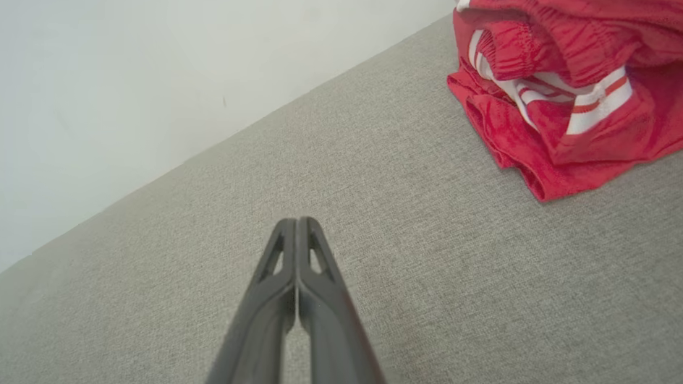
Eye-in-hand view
Is the point at column 600, row 368 more than 3 inches from where the picture was taken? Format: JSON
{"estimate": true}
Work out how far the point at column 574, row 165 is from the camera's viewpoint. (Unit: inches) Format: JSON
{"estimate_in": 7.3}
Say the depth of the point at column 439, row 30. (Unit: inches) Format: JSON
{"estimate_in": 16.8}
How far is the point at column 447, row 319 from me, looking through this camera, in inches? Format: JSON
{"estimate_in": 6.7}
Distance from camera to the point at column 200, row 328: does it exceed 6 inches? Format: JSON
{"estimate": true}
I'd like the distance from the camera to the point at column 151, row 327. (Unit: inches) Format: JSON
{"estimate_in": 9.5}
From the camera, how far is the point at column 383, row 272, in inches? Format: JSON
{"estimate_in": 7.9}
Find the distance between the point at column 447, row 319 and the point at column 200, row 328. (Unit: inches) Format: JSON
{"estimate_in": 6.2}
